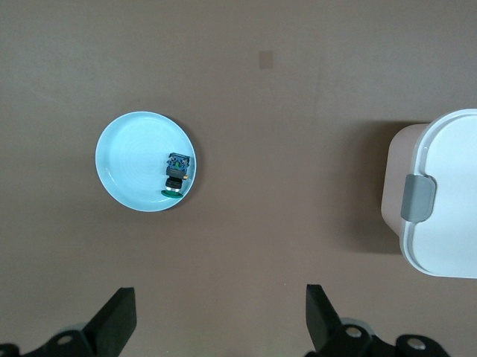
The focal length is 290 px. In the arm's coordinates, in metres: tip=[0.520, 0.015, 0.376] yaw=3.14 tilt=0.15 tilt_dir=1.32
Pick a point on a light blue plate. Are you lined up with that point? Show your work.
Light blue plate: at (136, 144)
Where the gripper would land: (242, 167)
Offset right in the picture ≈ -0.194 m
Offset up in the picture ≈ 0.047 m
Picture right, in the arm's axes = (cos(yaw), sin(yaw)) = (cos(3.14), sin(3.14)) = (-1.000, 0.002)
Picture up, in the arm's axes = (-sin(yaw), cos(yaw)) = (-0.002, -1.000)
Move = offset right · picture right + offset up · picture up = -0.194 · (-1.000, 0.002) + 0.047 · (-0.002, -1.000) = (0.194, -0.047) m
Target = tip + move = (0.520, 0.015) + (0.194, -0.047) = (0.714, -0.032) m
Length of the move = √(0.194² + (-0.047)²) = 0.200 m
Lined up (within 0.02 m)? 0.200 ≥ 0.02, so no
